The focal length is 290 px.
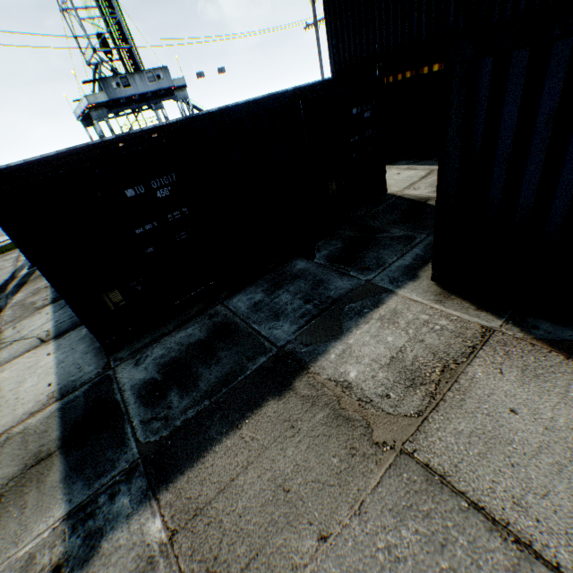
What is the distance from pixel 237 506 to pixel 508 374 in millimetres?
3059

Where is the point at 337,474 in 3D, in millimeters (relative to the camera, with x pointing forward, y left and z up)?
(2672, -480, -1749)

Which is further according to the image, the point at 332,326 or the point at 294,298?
the point at 294,298

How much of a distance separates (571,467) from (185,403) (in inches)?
153

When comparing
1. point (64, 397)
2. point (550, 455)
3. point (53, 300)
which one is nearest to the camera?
point (550, 455)

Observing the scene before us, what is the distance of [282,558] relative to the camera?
2.28 meters

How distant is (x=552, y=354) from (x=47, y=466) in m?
5.98

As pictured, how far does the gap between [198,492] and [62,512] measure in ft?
4.89

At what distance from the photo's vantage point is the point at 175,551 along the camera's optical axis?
97.2 inches

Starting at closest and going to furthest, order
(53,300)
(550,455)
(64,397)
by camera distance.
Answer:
(550,455), (64,397), (53,300)

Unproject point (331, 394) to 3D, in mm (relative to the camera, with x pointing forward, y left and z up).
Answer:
(3365, -531, -1267)

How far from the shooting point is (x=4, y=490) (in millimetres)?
3318

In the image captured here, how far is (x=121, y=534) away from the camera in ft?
8.77

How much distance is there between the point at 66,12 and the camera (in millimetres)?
30906

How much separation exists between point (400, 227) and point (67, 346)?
7201 mm

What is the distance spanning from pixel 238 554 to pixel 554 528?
239 cm

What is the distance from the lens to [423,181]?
27.4ft

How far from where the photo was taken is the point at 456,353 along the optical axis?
344 cm

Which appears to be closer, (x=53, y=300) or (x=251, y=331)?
(x=251, y=331)

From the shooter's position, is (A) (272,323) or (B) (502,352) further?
(A) (272,323)

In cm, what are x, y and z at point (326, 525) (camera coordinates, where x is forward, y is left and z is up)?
(238, -33, -199)

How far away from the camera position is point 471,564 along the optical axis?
2.02 meters

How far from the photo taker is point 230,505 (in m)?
2.66
